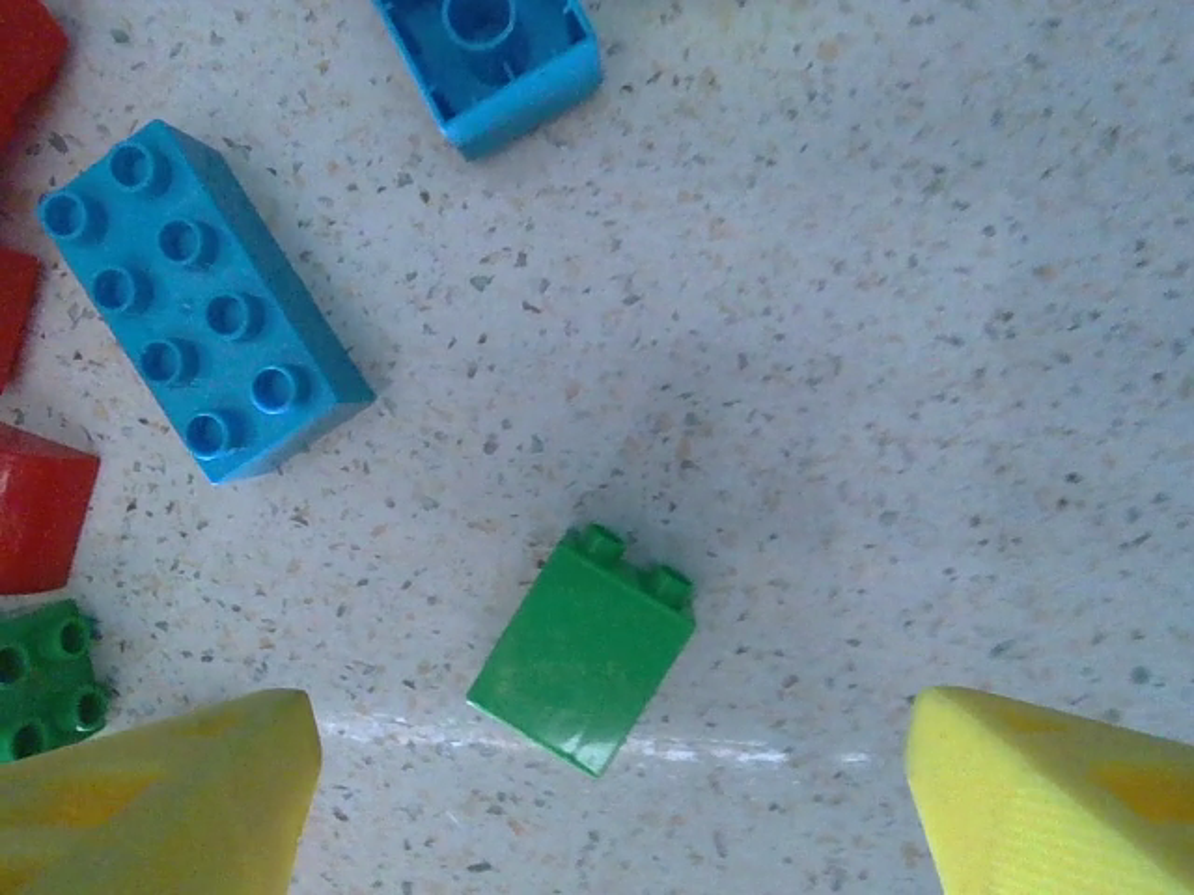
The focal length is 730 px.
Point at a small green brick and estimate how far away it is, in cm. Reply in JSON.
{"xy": [583, 649], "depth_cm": 14.3}
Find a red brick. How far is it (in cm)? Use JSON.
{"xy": [41, 506], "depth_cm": 15.6}
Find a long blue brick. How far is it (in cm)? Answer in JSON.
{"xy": [196, 301], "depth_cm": 13.8}
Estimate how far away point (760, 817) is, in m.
0.159
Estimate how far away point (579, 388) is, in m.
0.154
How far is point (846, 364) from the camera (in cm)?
15.0
